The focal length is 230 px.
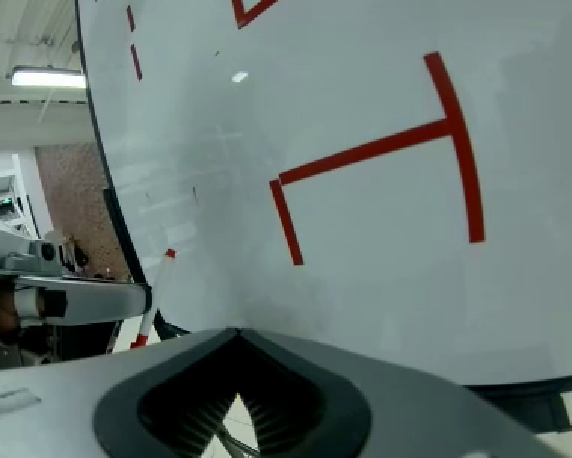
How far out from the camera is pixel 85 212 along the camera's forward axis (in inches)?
140.33

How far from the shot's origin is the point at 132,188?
32.9 centimetres

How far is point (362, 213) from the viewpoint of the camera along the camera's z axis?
0.171 meters

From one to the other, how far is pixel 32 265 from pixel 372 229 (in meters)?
0.285

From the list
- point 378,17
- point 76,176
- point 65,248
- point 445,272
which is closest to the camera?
point 378,17

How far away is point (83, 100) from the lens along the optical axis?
2.025 m

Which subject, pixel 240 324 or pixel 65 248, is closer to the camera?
pixel 240 324

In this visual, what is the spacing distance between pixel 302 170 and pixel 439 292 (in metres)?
0.142

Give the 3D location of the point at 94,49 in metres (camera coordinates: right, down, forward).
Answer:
(-0.366, -0.360, 0.274)

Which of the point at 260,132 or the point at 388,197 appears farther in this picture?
the point at 260,132

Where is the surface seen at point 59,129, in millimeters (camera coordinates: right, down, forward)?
(-2875, -1281, 1898)

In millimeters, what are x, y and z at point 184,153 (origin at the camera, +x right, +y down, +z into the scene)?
(-116, -88, 239)

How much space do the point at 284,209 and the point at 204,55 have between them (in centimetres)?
17.5

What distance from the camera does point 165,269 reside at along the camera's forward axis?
16.2 centimetres

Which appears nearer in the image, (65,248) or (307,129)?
(307,129)

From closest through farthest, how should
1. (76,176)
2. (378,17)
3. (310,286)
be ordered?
(378,17)
(310,286)
(76,176)

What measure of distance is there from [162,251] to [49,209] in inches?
256.12

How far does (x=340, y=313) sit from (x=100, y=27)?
599mm

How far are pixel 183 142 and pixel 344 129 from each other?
18.1 cm

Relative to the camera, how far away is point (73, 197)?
3545 millimetres

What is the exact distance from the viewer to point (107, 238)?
355.5 centimetres

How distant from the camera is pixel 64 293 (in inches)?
4.36

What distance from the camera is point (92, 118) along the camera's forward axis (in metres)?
0.342
